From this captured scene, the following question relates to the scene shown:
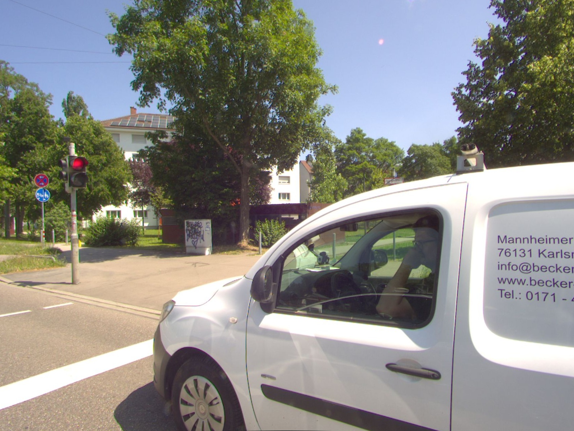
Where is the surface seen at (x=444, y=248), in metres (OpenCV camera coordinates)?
(0.70, 0.14, 1.57)

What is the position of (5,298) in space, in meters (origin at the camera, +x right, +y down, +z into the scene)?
(-5.75, 1.63, 7.13)

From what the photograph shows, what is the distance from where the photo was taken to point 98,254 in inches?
572

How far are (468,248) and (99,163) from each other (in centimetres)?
3326

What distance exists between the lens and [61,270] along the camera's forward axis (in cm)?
1045

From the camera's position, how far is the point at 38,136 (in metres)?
33.4

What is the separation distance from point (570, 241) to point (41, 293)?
908 centimetres

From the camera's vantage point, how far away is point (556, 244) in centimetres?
139

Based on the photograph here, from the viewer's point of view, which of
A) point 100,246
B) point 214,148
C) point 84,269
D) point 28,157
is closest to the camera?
point 84,269

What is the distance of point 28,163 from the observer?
3312 cm

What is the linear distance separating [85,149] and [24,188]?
691cm

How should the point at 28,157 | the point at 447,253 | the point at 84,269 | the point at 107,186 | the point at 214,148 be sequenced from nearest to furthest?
the point at 447,253 < the point at 84,269 < the point at 214,148 < the point at 107,186 < the point at 28,157

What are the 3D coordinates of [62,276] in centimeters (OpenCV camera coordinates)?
(-615, 161, 960)

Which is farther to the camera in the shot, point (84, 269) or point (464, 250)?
point (84, 269)

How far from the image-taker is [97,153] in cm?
3019

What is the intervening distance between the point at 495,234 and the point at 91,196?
114 feet

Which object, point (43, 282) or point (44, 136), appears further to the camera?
point (44, 136)

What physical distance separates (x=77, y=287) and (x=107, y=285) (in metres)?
0.64

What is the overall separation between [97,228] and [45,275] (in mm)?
10196

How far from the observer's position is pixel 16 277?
9528 mm

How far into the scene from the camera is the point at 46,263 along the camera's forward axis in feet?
36.4

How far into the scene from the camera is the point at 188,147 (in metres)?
16.9

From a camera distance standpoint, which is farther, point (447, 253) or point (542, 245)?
point (447, 253)
